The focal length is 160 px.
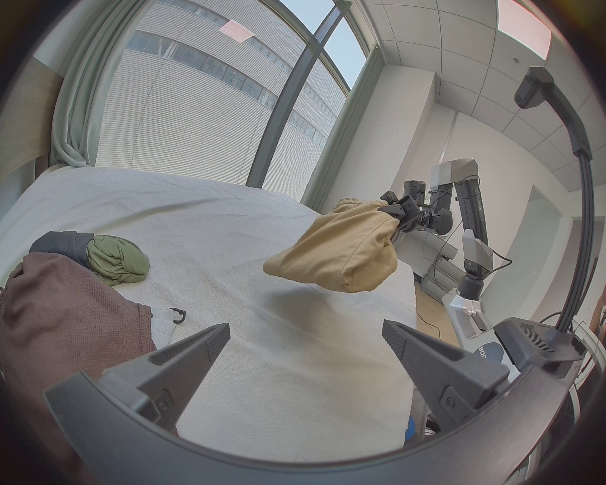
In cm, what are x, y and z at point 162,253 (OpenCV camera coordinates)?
(-29.8, 2.3, 28.2)

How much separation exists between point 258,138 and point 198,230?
1.322 metres

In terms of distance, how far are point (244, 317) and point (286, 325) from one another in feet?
0.247

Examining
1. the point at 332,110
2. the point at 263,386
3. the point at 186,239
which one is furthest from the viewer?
the point at 332,110

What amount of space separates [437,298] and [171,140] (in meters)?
3.284

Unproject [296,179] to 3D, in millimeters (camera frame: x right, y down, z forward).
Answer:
(-68, -764, 1892)

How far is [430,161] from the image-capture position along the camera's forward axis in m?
2.057

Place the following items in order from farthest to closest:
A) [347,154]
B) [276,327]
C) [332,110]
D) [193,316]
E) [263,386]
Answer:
1. [347,154]
2. [332,110]
3. [276,327]
4. [193,316]
5. [263,386]

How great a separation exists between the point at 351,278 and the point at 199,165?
1390mm

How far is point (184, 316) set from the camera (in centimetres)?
19.8

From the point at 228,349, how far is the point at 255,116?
162.2 cm

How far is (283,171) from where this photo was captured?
1.679 m

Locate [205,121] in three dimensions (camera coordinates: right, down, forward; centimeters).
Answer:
(-70.9, -88.2, 91.2)

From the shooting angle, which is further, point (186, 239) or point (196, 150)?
point (196, 150)

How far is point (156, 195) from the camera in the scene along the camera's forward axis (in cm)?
47.8

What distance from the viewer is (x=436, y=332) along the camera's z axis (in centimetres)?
114.3

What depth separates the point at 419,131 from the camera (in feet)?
5.815

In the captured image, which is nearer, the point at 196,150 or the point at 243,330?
the point at 243,330

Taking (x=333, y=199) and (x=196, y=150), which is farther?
(x=333, y=199)

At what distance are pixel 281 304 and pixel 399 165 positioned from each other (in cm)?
223.3

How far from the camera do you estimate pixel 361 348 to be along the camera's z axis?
0.283m

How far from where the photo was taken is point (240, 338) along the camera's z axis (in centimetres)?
21.8

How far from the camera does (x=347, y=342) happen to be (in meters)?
0.288
